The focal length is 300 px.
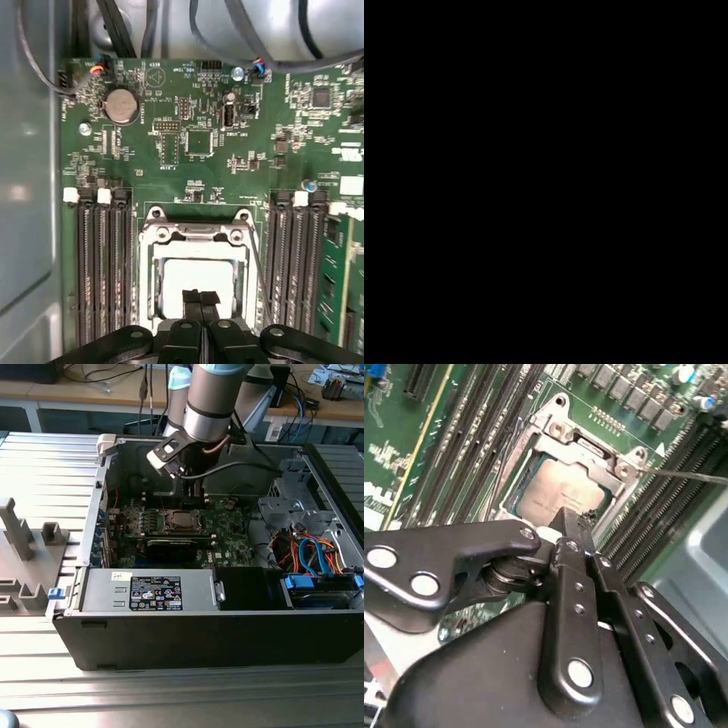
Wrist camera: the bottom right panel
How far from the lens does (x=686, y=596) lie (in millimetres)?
186

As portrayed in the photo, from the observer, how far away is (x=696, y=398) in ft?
0.543

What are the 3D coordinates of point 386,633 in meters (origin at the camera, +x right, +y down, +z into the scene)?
(-0.034, 0.019, 0.065)

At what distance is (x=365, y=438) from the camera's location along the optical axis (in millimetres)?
164

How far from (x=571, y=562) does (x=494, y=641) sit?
4.9 cm

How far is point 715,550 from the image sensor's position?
7.36 inches

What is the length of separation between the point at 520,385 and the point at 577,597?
123mm

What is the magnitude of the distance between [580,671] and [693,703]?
1.14 inches

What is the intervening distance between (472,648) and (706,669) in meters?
0.073

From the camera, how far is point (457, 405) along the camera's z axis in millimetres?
156

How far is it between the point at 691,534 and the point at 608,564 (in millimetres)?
107

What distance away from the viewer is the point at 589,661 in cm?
6.5

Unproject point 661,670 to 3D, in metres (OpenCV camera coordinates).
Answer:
(0.028, 0.030, 0.073)

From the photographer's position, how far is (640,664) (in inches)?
2.91

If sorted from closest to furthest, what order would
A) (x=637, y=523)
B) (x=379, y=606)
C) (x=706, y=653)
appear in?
(x=379, y=606) < (x=706, y=653) < (x=637, y=523)

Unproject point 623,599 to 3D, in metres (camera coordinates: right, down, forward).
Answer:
(0.025, 0.017, 0.098)

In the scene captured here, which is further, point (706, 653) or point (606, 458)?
point (606, 458)

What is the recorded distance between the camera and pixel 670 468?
0.603 ft

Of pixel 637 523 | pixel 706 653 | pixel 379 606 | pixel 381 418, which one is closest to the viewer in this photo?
pixel 379 606

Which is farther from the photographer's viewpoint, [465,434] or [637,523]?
[637,523]

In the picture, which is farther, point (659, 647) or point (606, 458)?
point (606, 458)

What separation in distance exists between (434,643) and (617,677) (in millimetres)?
44

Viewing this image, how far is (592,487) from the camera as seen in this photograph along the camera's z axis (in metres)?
0.177
